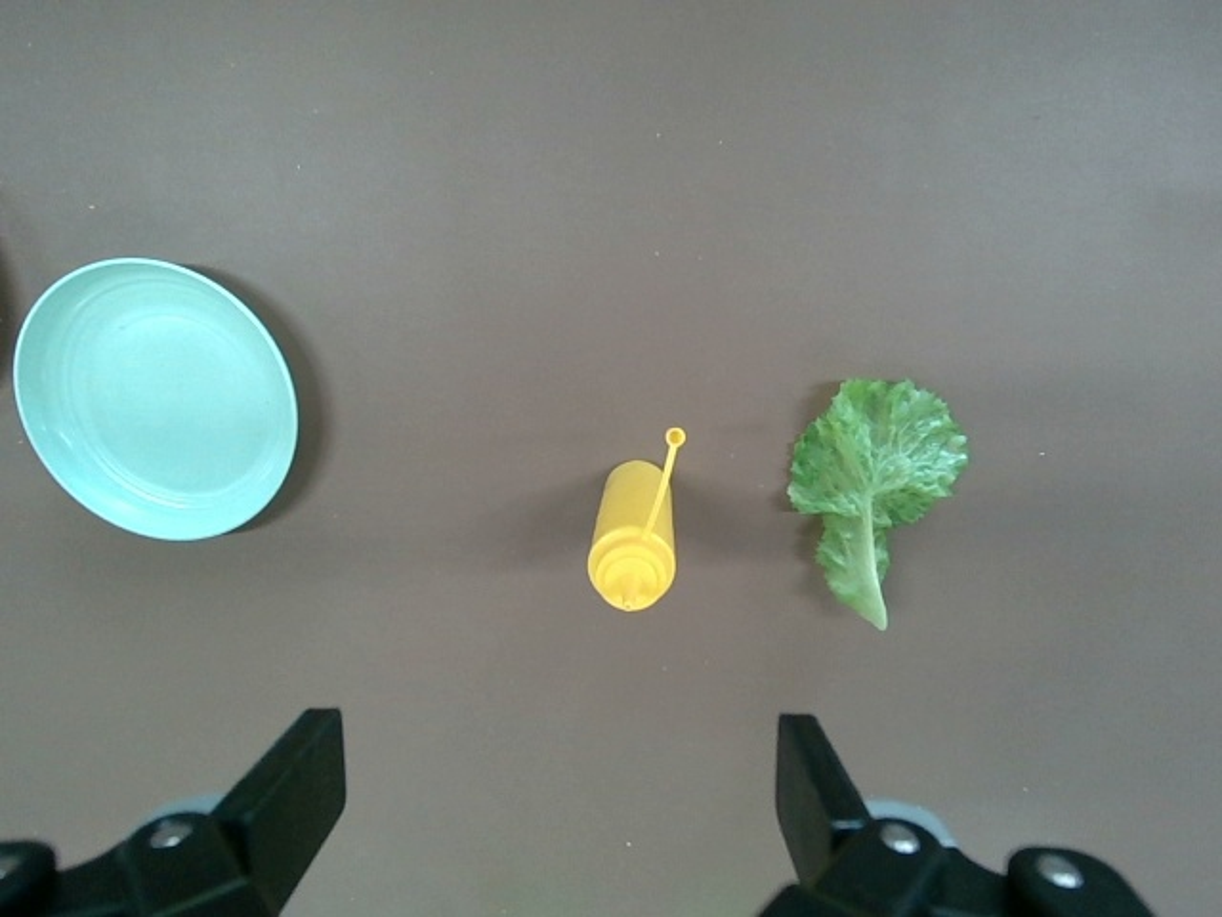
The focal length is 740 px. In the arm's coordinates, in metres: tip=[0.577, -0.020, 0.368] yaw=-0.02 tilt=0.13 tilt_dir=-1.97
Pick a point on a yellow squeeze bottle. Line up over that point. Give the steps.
Yellow squeeze bottle: pixel (634, 530)
Going straight down, the gripper lands at: (621, 420)
Error right in the image ≈ 0.011 m
Error up in the image ≈ -0.033 m
Image right, in the arm's axes = (cos(yaw), sin(yaw)) = (cos(-0.02), sin(-0.02)) = (1.000, -0.020)
Image up, in the arm's axes = (-sin(yaw), cos(yaw)) = (0.020, 1.000)
Move = error right × image right + error up × image up = 0.011 × (1.000, -0.020) + (-0.033) × (0.020, 1.000) = (0.010, -0.033) m
Target = tip + move = (0.577, -0.020) + (0.010, -0.033) = (0.587, -0.053) m
Length of the move = √(0.010² + (-0.033)²) = 0.034 m
Lined up already (within 0.02 m)? 0.034 ≥ 0.02, so no
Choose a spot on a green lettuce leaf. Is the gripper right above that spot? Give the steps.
Green lettuce leaf: pixel (884, 453)
Going straight down, the gripper lands at: (621, 420)
Error right in the image ≈ 0.180 m
Error up in the image ≈ -0.019 m
Image right, in the arm's axes = (cos(yaw), sin(yaw)) = (cos(-0.02), sin(-0.02)) = (1.000, -0.020)
Image up, in the arm's axes = (-sin(yaw), cos(yaw)) = (0.020, 1.000)
Move = error right × image right + error up × image up = 0.180 × (1.000, -0.020) + (-0.019) × (0.020, 1.000) = (0.180, -0.023) m
Target = tip + move = (0.577, -0.020) + (0.180, -0.023) = (0.757, -0.043) m
Length of the move = √(0.180² + (-0.023)²) = 0.181 m
Lined up (within 0.02 m)? 0.181 ≥ 0.02, so no
